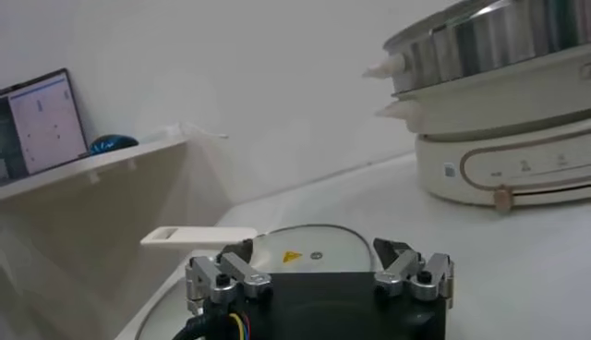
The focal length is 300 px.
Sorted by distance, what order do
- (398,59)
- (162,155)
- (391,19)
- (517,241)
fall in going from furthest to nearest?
(162,155) > (391,19) > (398,59) > (517,241)

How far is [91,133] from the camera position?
79.7cm

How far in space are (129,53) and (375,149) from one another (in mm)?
651

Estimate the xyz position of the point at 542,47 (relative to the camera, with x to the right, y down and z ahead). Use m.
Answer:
(0.220, -0.113, 0.270)

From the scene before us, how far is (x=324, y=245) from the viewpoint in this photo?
1.321ft

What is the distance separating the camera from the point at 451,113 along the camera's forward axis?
0.340 m

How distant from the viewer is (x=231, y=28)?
70.9 cm

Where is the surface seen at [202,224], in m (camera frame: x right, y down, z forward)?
(-0.259, 0.141, 0.820)

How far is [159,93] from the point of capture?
759 mm

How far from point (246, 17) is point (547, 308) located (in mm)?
733

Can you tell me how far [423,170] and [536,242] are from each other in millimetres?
173

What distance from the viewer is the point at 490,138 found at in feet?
1.062

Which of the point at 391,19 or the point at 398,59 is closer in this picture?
the point at 398,59

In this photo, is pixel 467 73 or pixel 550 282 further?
pixel 467 73

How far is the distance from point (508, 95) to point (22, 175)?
3.543 feet

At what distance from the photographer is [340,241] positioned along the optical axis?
1.321 ft

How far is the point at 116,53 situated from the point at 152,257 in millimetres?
545

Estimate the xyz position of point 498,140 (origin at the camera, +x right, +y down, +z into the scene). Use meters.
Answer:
(0.210, -0.033, 0.316)

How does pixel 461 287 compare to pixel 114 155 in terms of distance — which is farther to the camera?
pixel 114 155

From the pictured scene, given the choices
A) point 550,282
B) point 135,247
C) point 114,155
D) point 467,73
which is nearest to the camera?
point 550,282

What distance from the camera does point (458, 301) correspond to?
0.797 feet

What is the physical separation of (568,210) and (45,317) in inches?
50.48

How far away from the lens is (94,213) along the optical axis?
0.836m
